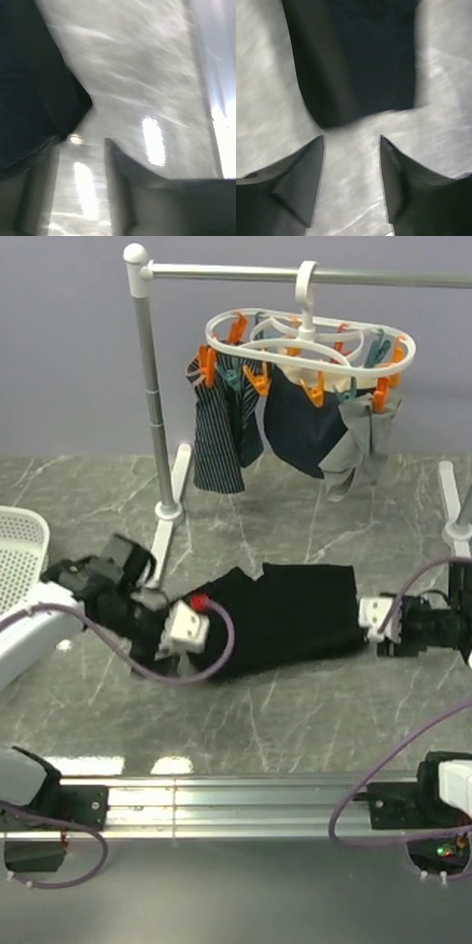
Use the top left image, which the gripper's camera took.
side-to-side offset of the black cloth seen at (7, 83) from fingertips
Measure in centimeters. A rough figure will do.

11 cm left

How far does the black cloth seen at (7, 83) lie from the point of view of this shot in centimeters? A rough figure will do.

27 cm

